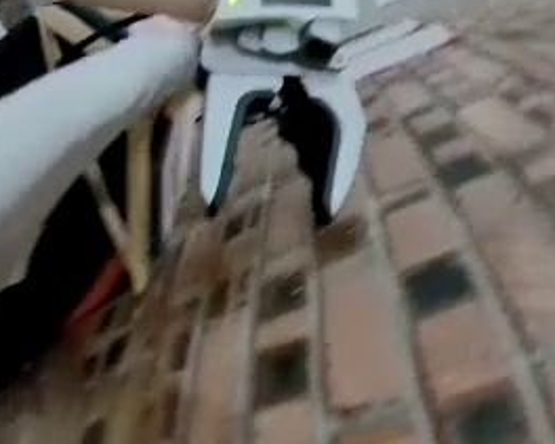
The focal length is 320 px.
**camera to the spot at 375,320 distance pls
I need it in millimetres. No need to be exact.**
I'd say 195 mm.

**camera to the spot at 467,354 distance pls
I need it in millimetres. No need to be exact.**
I'd say 141 mm.

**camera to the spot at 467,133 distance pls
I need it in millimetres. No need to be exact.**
I'd say 299 mm.

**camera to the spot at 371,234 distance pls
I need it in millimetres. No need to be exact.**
I'd say 261 mm.

